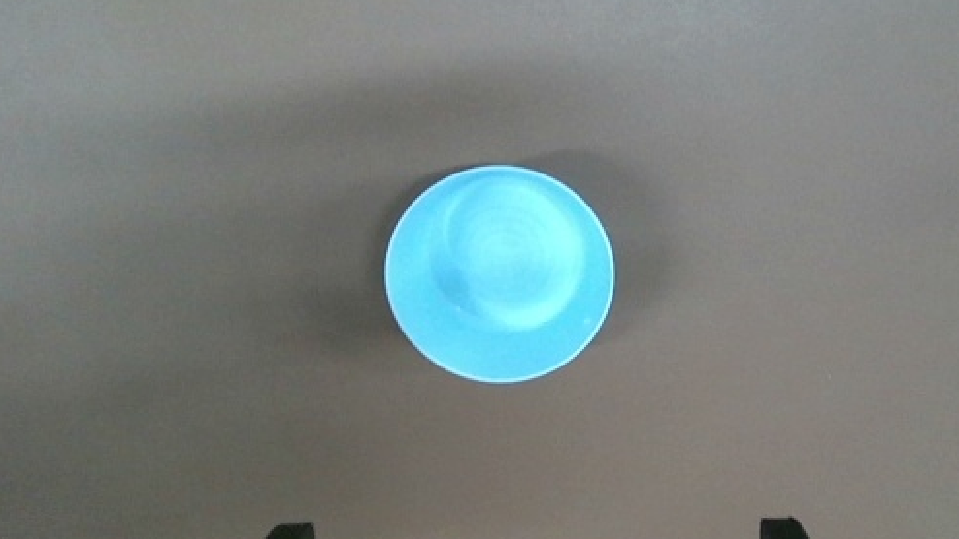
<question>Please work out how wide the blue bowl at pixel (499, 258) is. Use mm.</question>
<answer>~122 millimetres</answer>
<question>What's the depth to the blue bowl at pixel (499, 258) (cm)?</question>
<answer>~44.0 centimetres</answer>
